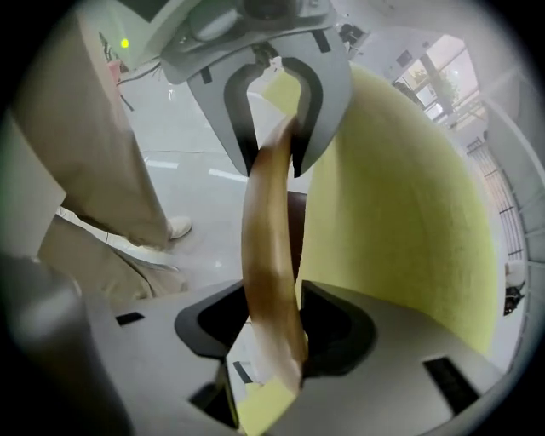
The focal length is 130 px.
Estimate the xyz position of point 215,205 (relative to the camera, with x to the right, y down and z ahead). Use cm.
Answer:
(-38.1, -8.3, 77.6)

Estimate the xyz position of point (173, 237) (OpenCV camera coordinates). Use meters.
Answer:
(-0.583, 0.107, 0.625)

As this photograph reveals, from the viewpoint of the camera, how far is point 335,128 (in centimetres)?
7.9

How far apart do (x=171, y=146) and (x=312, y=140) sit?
3.859 ft

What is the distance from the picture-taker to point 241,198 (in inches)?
33.30

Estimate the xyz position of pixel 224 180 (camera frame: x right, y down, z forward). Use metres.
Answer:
(-0.350, -0.268, 0.840)

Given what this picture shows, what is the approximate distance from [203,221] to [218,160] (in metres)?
0.471

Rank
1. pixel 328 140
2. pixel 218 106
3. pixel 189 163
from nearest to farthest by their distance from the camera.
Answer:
pixel 218 106, pixel 328 140, pixel 189 163

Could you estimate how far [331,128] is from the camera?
8.0 cm

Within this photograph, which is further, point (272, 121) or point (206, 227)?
point (272, 121)

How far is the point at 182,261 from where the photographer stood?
612 mm

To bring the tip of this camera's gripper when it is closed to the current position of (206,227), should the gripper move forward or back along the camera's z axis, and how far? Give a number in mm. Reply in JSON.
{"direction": "forward", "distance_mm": 614}

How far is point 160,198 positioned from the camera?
664mm

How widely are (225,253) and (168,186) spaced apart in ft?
1.910

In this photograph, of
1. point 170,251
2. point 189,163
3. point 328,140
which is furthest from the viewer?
point 189,163

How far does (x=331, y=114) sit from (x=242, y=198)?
2.693 ft

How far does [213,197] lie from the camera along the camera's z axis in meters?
0.787

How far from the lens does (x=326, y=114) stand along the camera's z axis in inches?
2.79

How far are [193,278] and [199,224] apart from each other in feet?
1.025

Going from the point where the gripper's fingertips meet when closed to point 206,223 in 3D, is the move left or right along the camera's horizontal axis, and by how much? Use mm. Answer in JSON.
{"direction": "left", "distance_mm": 408}

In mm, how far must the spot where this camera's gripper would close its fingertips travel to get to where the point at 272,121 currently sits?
1622

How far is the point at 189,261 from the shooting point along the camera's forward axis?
2.055 ft

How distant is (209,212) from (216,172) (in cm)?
29.8

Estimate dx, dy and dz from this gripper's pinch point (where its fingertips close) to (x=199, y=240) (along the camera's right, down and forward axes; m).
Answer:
(-0.430, 0.075, 0.576)

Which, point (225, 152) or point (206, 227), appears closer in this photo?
point (206, 227)

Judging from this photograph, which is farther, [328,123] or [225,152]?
[225,152]

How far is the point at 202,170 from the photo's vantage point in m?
0.799
